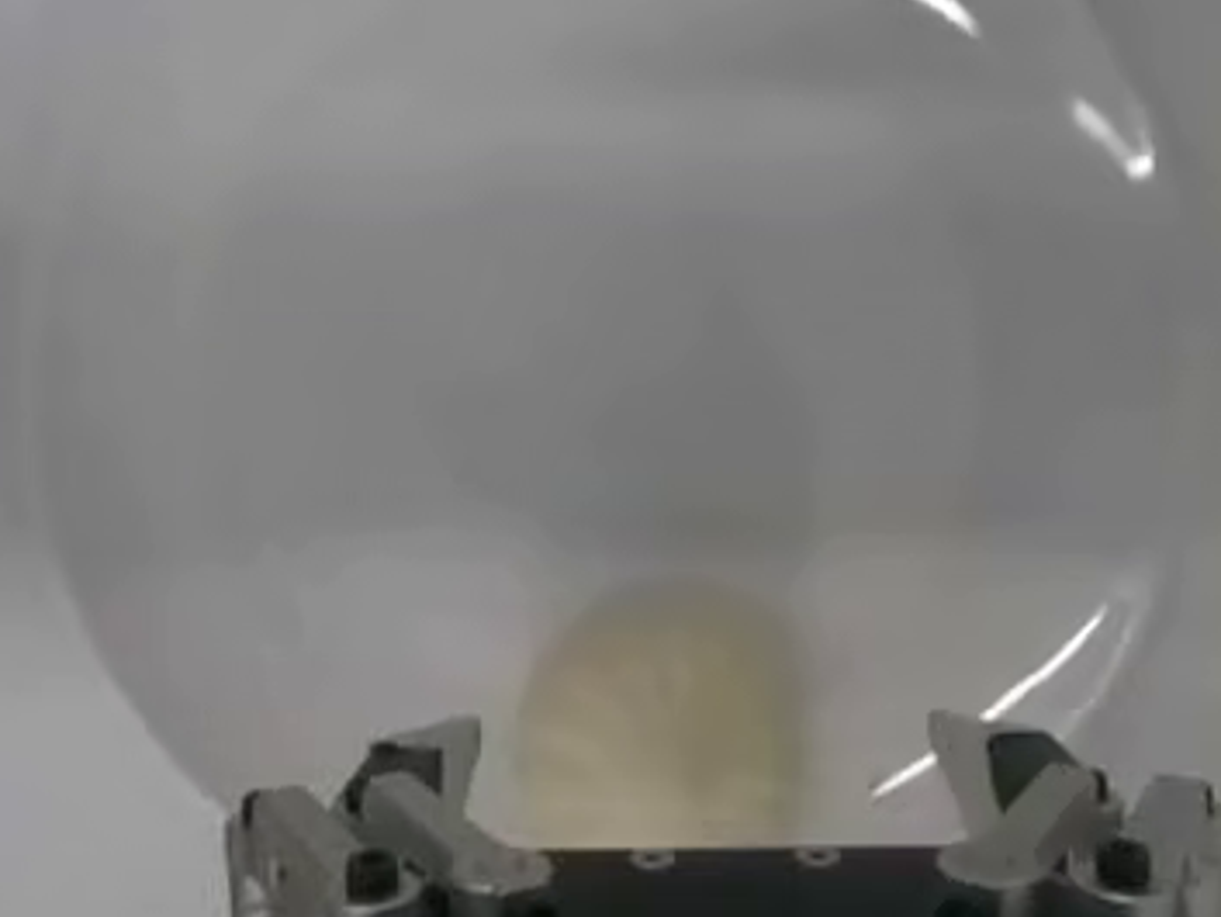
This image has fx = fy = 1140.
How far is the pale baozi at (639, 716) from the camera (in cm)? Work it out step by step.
Real size ~ 8.2 cm
Opposite edges: (520, 716), (804, 716)
Size in pixels = 804 - 520 = 284 px
Depth = focal length * real size / size in pixels = 1140 * 8.2 / 284 = 32.9 cm
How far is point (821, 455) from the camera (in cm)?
32.7
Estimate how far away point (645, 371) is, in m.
0.320
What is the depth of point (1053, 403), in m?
0.330
